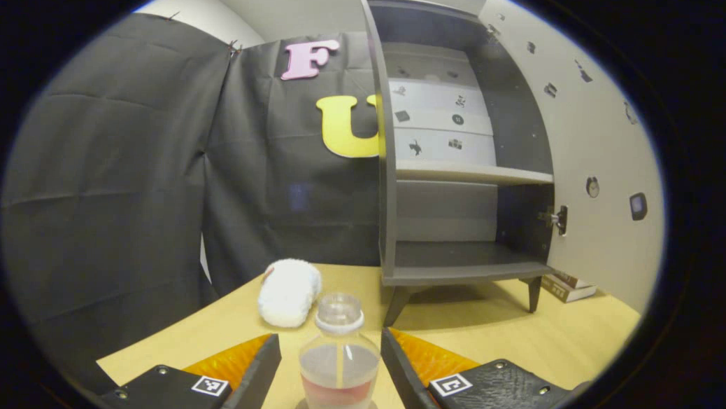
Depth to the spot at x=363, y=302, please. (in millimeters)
535 millimeters
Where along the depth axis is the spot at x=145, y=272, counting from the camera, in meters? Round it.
0.46 meters
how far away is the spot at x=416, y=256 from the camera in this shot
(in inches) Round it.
19 inches
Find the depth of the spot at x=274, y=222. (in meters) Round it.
0.86 meters
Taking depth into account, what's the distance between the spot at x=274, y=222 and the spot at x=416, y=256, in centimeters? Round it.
62 centimeters
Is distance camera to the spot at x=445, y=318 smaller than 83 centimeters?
yes
